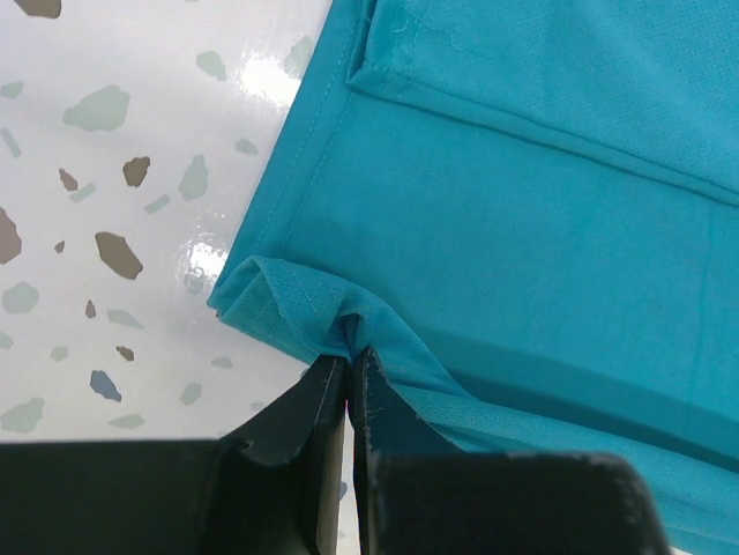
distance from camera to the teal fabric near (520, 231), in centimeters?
17.4
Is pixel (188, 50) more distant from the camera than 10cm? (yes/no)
Yes
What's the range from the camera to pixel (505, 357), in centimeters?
18.4
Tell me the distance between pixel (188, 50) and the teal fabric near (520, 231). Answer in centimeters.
13.8
